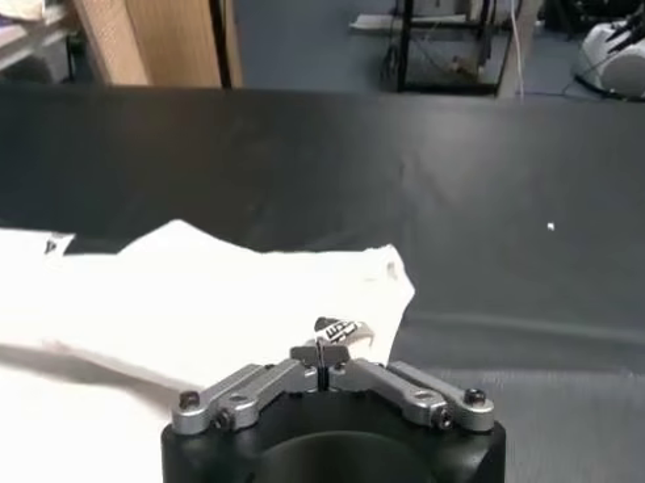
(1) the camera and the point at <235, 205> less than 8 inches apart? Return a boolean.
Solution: false
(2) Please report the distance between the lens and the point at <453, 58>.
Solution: ~106.6 inches
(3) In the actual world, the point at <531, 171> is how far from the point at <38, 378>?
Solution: ~16.4 inches
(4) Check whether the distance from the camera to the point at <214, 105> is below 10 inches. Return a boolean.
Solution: false
